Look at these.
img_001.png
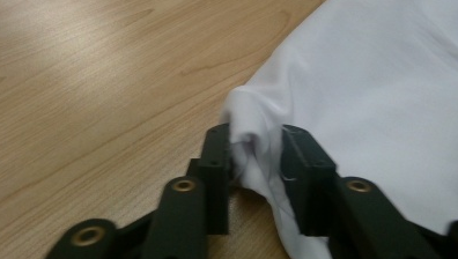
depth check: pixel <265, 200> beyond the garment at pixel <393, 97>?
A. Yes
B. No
B
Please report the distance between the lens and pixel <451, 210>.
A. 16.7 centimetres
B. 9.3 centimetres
B
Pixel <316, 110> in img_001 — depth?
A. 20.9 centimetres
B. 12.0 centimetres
B
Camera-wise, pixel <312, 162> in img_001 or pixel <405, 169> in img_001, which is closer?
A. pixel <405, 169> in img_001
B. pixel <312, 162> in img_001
B
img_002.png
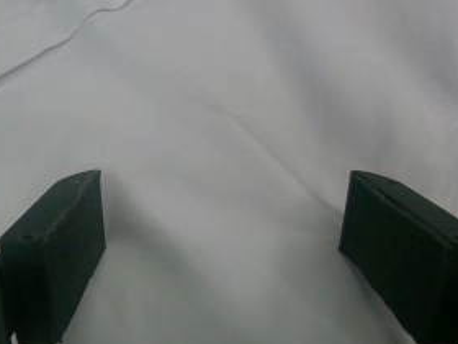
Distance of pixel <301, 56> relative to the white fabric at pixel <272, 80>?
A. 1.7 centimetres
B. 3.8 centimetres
A
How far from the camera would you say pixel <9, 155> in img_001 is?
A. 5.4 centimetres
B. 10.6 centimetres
B
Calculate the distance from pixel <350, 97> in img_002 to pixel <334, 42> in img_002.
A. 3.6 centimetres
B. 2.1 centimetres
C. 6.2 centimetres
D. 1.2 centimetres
A
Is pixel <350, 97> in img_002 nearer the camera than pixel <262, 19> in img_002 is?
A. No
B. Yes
B
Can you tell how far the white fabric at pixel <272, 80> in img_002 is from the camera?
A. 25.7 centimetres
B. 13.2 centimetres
B
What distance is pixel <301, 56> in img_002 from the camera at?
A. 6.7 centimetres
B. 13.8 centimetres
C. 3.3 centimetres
B
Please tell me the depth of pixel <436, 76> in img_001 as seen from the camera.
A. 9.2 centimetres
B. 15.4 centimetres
B
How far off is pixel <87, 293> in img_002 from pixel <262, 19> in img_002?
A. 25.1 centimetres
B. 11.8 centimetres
B
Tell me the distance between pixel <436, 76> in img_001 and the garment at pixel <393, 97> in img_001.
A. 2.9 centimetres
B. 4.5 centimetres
B
